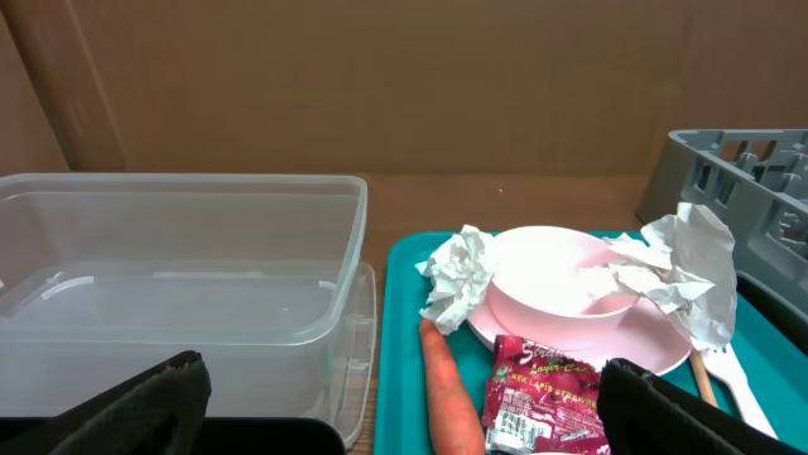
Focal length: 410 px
Q: How far away along the pointing direction is the white napkin at (674, 271) from the gripper fingertips?
a. 11.5 centimetres b. 16.2 centimetres
A: b.
Q: how far r the fingers from the carrot
a. 10.9 centimetres b. 15.4 centimetres
A: b.
Q: tool tip to the pale pink plate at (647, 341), distance please
a. 28.7 centimetres b. 42.1 centimetres
A: a.
Q: Is the teal tray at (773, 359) inside 19 centimetres of the manipulator's finger tips?
a. Yes b. No
A: b.
Q: Could you work out how far sideways the hand needs to shift to line up with the white napkin at (674, 271)?
a. left: 18.1 centimetres b. right: 18.1 centimetres
A: b.
